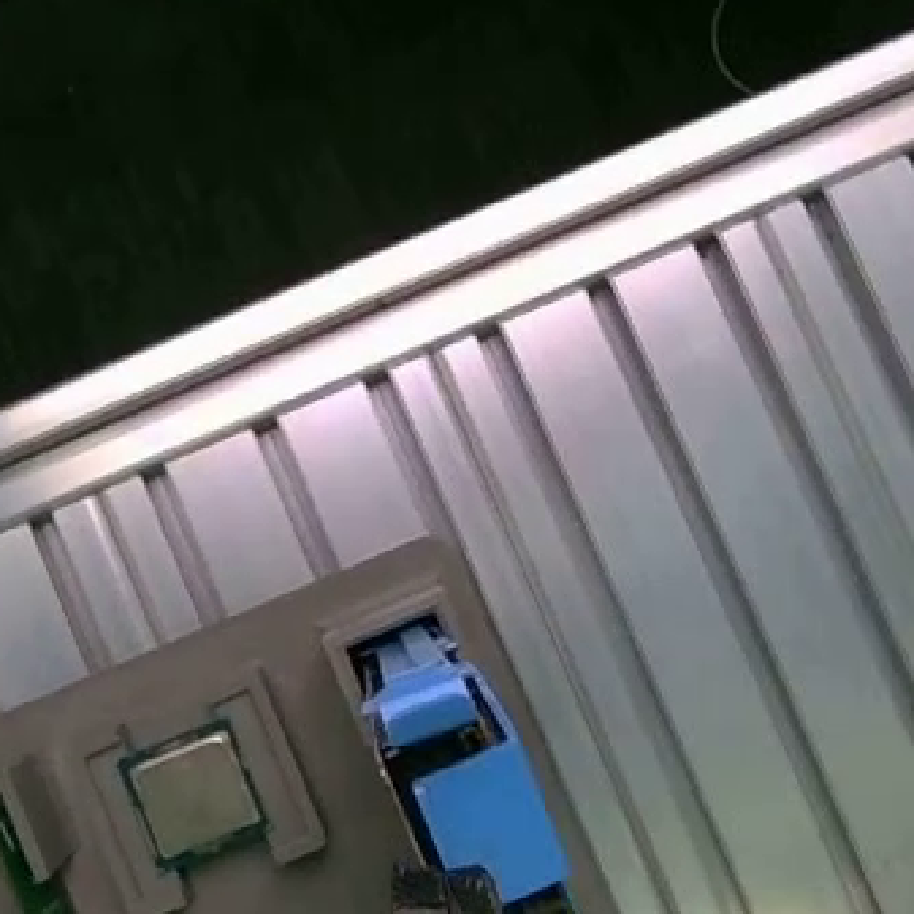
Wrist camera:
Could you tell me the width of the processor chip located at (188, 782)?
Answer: 3.4cm.
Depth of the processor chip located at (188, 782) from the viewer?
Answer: 32.6cm.
